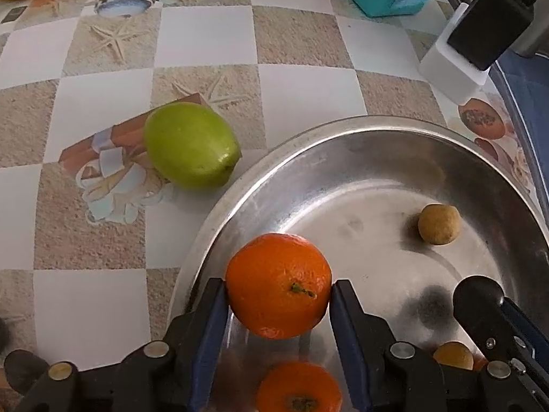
### The bowl at <351, 184> is where the orange at <276, 278> needs to go. Does it have to move closer to the camera or farther from the camera?
Farther.

### Right or left? Which way must the green fruit at <190, 143> be moved for it to appear horizontally centred in the photo?
Right.

### Taking the green fruit at <190, 143> as the fixed target, in which direction, right or left, must the orange at <276, 278> travel within the frame?
Left.

### Considering only width, is the orange at <276, 278> too wide to pass between fingers opened to 2 cm?
Yes.

### In the camera view, which way is the green fruit at <190, 143> from the bowl at <351, 184>: left or right?
Left.

### Assuming the green fruit at <190, 143> stays put, should the orange at <276, 278> be carried down or up in the picture to reach it?
Up.

### To place the bowl at <351, 184> at the orange at <276, 278>, would a person move it down or up in the picture?
Down.

